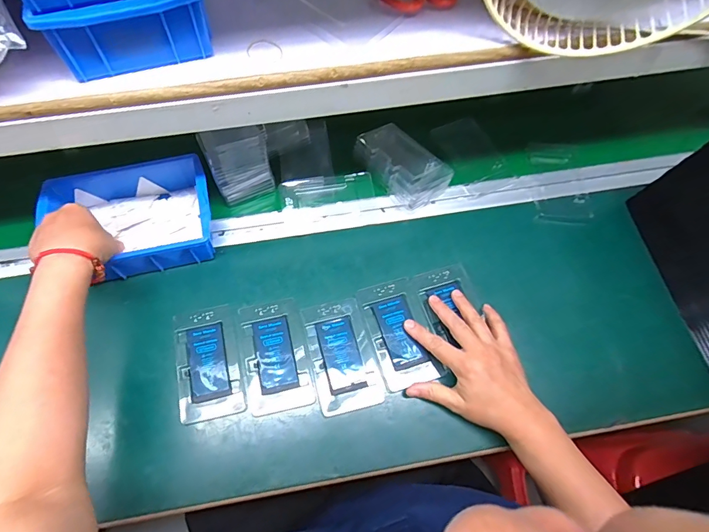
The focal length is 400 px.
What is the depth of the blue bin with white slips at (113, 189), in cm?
51.2
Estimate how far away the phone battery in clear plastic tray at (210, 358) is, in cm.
47.4
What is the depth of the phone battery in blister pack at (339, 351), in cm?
47.7
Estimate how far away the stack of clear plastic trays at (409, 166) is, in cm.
57.0
